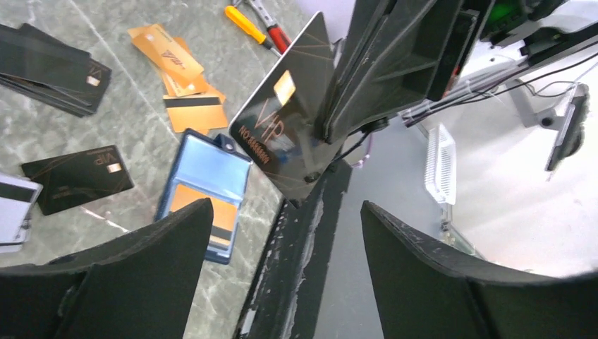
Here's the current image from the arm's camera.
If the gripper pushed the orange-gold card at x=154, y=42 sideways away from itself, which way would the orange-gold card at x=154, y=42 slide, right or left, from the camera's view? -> Left
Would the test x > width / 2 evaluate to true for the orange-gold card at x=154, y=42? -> No
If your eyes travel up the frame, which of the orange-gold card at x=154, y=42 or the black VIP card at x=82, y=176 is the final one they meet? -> The orange-gold card
